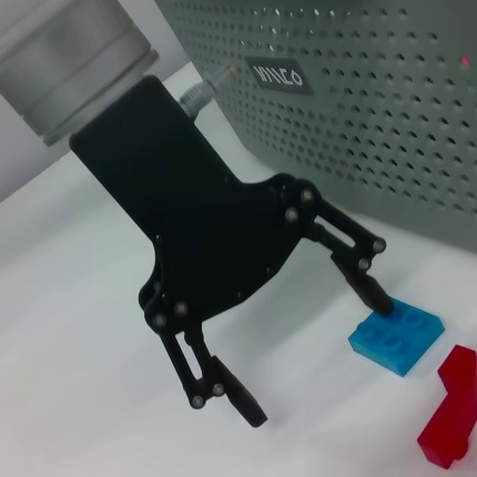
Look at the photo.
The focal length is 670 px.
If pixels are streamed from the bottom row upward, does the blue block at column 396, row 332 arrive before the red block at column 452, row 405? No
In standard image coordinates, is the x value of the blue block at column 396, row 332 greater than half the image width? Yes
If someone blew on the red block at column 452, row 405 from the side facing away from the middle of the photo, which way would it drift in the image, left or right? Left
